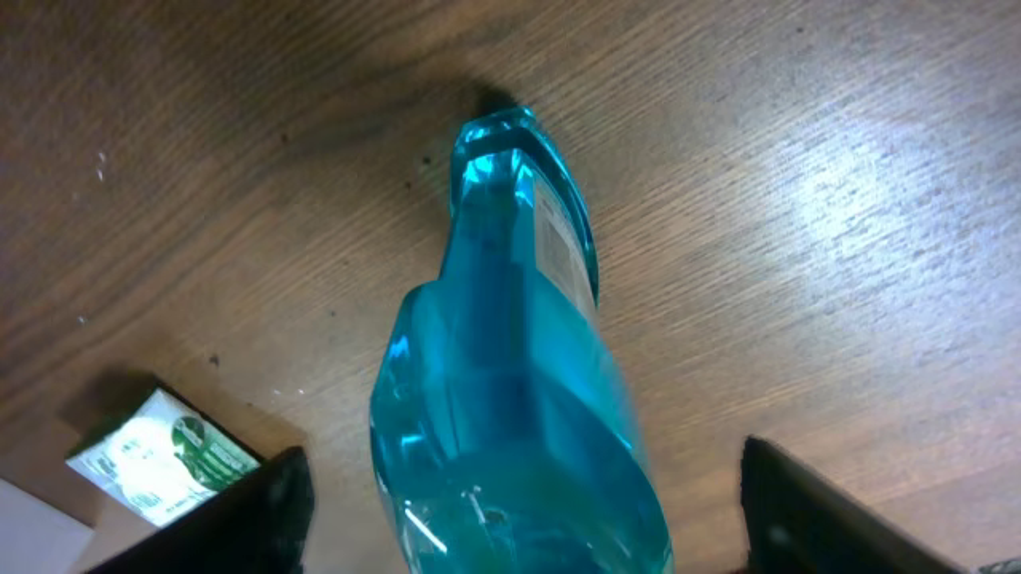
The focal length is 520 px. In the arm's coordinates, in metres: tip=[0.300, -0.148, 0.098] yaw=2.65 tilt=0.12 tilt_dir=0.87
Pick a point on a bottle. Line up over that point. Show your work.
Bottle: at (519, 495)
Going straight down, the gripper lands at: (514, 227)
Offset right in the picture ≈ 0.003 m
Offset up in the picture ≈ 0.026 m, after correcting for the viewing angle (in raw pixels, the point is below the landing spot)
Picture right, in the arm's axes = (cos(yaw), sin(yaw)) = (cos(2.65), sin(2.65)) = (-0.882, 0.472)
Picture up, in the arm's axes = (-sin(yaw), cos(yaw)) = (-0.472, -0.882)
Move = offset right × picture right + offset up × picture up = 0.003 × (-0.882, 0.472) + 0.026 × (-0.472, -0.882) = (-0.015, -0.022) m
New position = tip + move = (0.300, -0.148) + (-0.015, -0.022) = (0.285, -0.170) m
Length of the move = √((-0.015)² + (-0.022)²) = 0.027 m
Lined up already (within 0.02 m)? 0.027 ≥ 0.02, so no
